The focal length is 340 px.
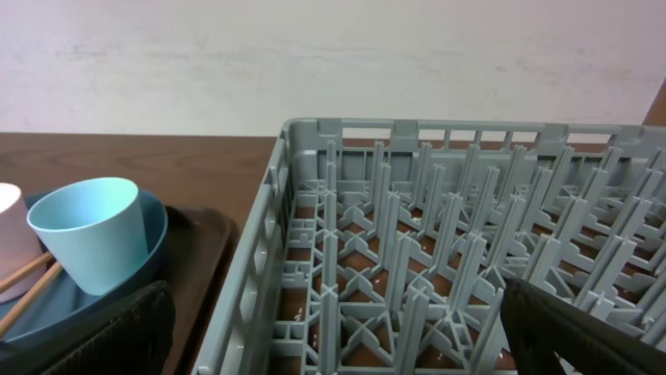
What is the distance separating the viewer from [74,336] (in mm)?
63

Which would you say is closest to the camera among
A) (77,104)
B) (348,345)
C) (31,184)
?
(348,345)

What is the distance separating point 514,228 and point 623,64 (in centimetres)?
44.8

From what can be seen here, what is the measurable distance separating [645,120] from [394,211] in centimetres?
58.3

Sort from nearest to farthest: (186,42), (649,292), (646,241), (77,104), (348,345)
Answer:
(348,345)
(649,292)
(646,241)
(186,42)
(77,104)

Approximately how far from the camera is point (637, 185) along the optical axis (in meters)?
0.396

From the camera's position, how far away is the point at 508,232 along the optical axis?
312mm

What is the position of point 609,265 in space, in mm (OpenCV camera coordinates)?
(212, 60, 254)

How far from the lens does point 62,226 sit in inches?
10.94

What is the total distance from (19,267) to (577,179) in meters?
0.618

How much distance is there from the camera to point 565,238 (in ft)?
0.971

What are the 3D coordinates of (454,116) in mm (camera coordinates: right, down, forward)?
(218, -122, 590)

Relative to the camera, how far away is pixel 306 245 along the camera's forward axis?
0.351m

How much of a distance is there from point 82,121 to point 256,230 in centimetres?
56.6

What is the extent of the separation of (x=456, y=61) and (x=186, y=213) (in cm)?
46.5

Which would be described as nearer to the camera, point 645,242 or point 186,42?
point 645,242

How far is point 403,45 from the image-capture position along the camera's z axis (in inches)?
21.04

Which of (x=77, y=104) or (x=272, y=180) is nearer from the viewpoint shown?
(x=272, y=180)

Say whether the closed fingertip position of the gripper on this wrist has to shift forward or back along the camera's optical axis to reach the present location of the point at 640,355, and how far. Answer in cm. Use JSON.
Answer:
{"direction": "back", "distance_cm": 3.7}

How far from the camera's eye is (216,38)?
534 mm

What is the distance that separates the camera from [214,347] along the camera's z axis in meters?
0.155

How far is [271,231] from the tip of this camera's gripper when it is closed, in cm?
19.0

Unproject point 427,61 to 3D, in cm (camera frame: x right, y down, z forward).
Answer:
(15.8, -20.1, 54.6)

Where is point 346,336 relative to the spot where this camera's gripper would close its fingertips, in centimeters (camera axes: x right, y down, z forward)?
(1.2, 7.9, 16.0)

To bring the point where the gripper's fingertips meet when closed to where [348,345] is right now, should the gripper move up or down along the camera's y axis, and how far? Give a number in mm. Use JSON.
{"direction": "down", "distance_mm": 81}

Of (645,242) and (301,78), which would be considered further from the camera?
(301,78)

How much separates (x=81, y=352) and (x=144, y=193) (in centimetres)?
32.0
